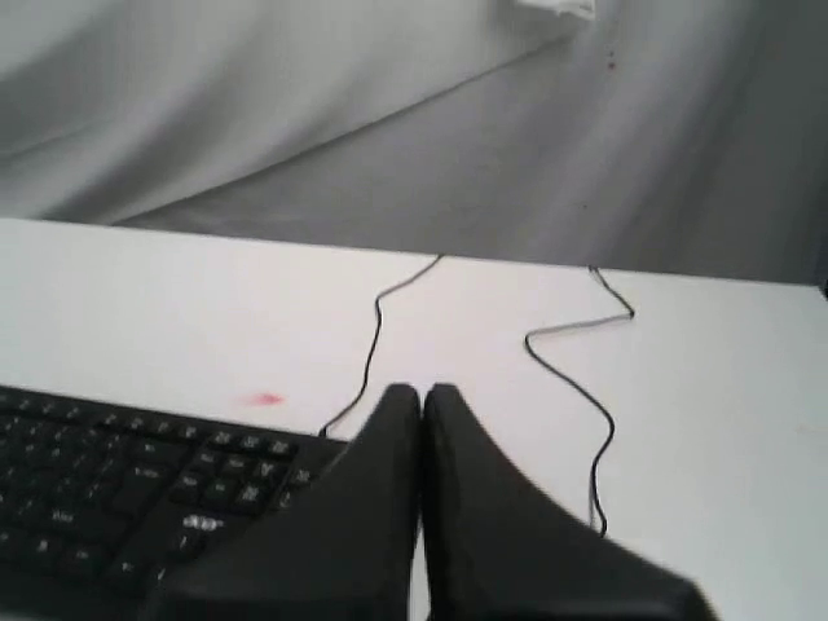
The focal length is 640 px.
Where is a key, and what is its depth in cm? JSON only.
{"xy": [145, 479], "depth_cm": 36.0}
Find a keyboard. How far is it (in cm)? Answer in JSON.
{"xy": [119, 494], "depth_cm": 34.9}
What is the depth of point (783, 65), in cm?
105.6
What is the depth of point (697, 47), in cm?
106.4
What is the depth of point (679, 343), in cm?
55.2
